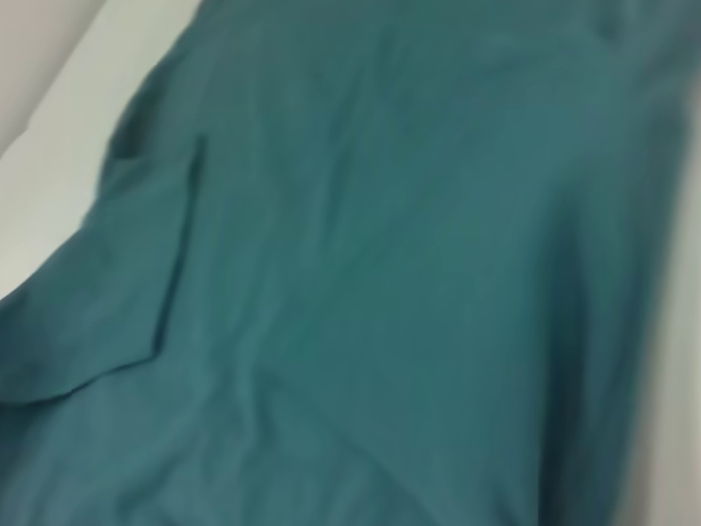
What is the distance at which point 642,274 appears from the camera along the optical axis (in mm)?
274

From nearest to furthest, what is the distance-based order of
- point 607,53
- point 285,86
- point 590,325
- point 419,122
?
point 590,325
point 607,53
point 419,122
point 285,86

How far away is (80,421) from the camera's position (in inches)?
16.60

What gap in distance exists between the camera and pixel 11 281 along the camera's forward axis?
0.64 metres

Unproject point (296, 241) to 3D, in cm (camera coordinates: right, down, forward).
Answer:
(-2.7, -1.0, 39.3)

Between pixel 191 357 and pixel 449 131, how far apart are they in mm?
164

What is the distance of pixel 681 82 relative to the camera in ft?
0.96

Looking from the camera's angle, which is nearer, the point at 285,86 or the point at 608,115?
the point at 608,115

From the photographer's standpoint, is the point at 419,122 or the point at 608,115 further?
the point at 419,122

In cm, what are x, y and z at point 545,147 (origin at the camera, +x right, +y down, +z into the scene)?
(7.6, -4.5, 31.5)

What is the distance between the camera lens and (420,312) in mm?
309

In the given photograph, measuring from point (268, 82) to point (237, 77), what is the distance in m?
0.05

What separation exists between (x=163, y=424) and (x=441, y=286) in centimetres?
15.3

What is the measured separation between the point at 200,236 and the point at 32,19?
0.60 m

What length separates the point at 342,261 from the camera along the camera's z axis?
35.9 centimetres

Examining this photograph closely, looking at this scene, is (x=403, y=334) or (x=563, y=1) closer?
(x=403, y=334)

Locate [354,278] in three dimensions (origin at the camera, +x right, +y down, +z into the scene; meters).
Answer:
(0.002, 0.007, 0.347)

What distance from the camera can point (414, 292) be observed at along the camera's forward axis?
0.32 meters

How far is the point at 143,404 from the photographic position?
0.39 m

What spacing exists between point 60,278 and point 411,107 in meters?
0.27

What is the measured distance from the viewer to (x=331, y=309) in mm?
344

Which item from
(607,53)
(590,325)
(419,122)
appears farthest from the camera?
(419,122)

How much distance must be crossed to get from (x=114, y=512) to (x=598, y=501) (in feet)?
0.70
